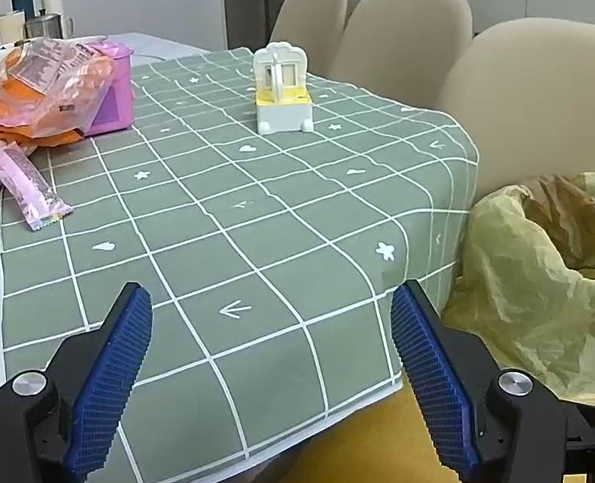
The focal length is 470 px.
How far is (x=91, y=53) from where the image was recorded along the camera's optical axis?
1.260ft

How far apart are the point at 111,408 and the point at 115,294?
172 mm

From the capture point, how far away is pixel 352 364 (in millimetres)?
240

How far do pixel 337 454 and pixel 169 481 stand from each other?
0.243 meters

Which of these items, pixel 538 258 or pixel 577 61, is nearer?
pixel 538 258

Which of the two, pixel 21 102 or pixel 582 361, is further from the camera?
pixel 21 102

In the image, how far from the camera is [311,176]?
36.3 cm

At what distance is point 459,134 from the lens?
441mm

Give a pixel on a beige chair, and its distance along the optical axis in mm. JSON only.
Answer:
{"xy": [588, 112], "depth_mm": 448}

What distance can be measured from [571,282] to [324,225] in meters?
0.199

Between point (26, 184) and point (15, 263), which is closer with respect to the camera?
point (15, 263)

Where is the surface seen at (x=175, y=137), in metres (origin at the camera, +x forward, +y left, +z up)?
(0.446, 0.120, 0.102)

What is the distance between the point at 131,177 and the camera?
37.4cm

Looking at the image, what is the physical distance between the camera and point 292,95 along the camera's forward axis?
45.7cm

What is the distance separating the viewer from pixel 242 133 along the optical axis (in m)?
0.452

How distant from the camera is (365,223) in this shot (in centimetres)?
30.3

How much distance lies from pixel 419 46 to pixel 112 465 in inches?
40.37

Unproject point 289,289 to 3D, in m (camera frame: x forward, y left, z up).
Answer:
(0.251, 0.004, -0.026)
